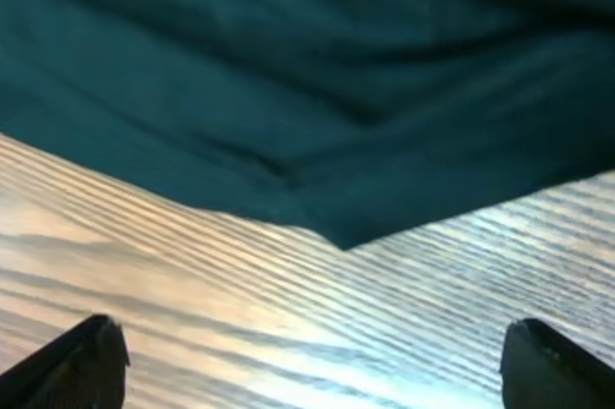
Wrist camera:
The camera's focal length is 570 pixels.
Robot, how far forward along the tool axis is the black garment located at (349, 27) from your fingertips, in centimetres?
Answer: 9.2 centimetres.
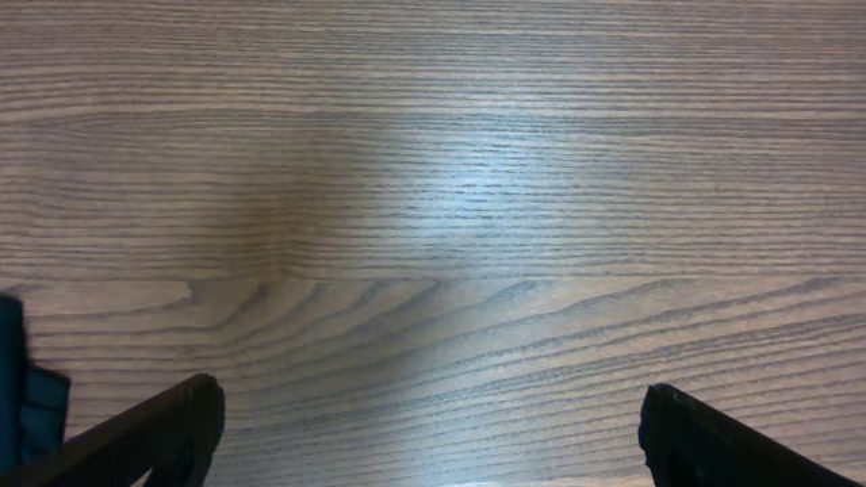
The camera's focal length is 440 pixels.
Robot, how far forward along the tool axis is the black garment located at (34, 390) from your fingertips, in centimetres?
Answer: 9.4 centimetres.
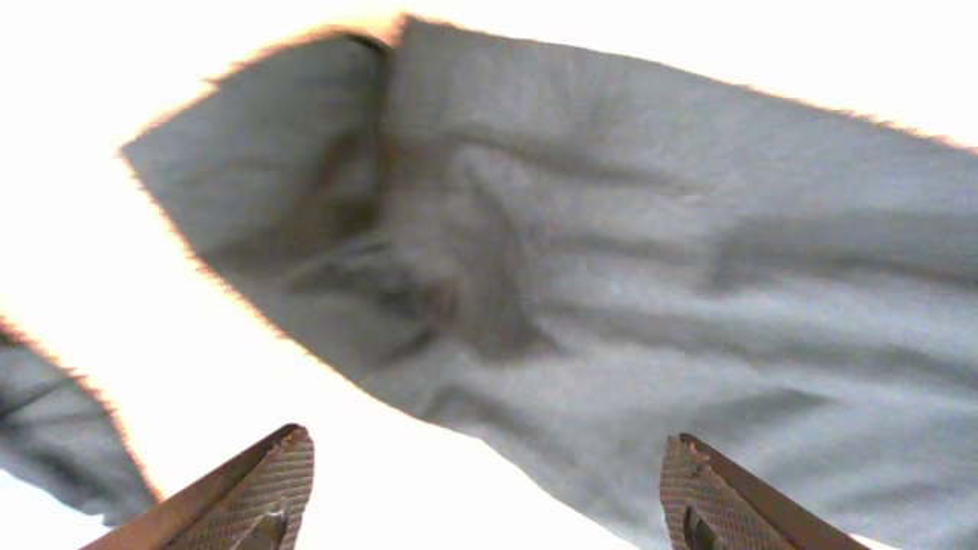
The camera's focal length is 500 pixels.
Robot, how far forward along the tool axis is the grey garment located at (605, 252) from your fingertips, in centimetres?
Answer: 14.5 centimetres.
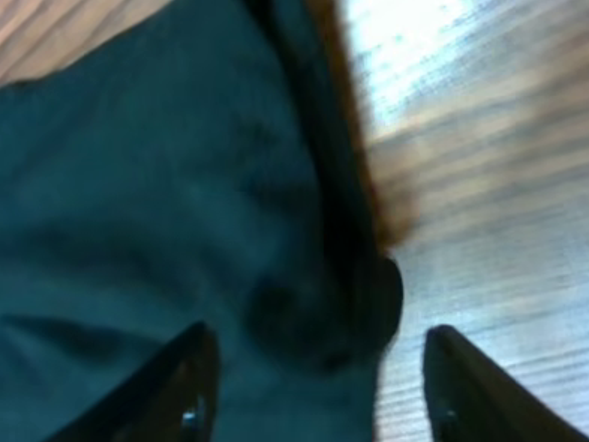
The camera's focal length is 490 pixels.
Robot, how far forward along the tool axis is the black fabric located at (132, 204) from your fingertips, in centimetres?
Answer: 8.8 centimetres.
